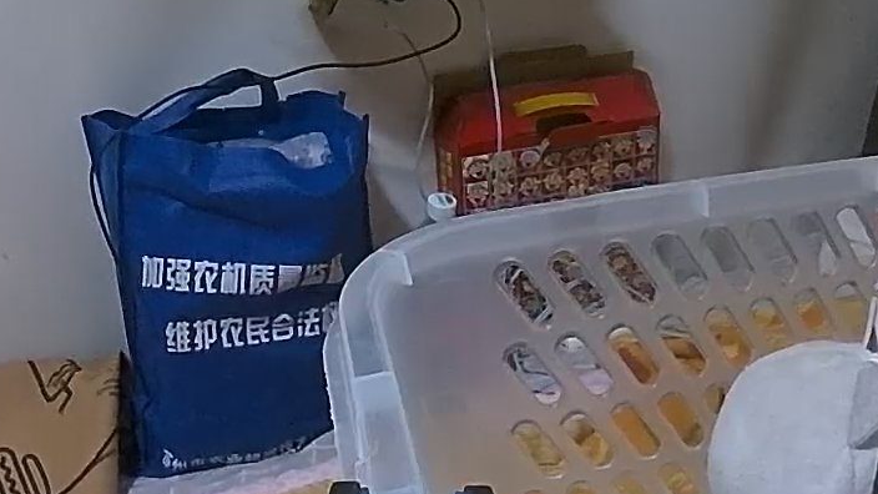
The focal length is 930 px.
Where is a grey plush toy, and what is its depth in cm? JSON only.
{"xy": [807, 452], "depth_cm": 23.3}
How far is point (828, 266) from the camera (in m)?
0.280
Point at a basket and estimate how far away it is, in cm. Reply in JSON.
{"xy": [657, 215], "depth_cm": 27.3}
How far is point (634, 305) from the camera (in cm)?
27.8
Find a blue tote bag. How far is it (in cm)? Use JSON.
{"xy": [232, 290], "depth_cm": 84.0}
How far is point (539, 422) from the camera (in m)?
0.281
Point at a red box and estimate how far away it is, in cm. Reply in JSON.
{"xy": [545, 146], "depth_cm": 101.7}
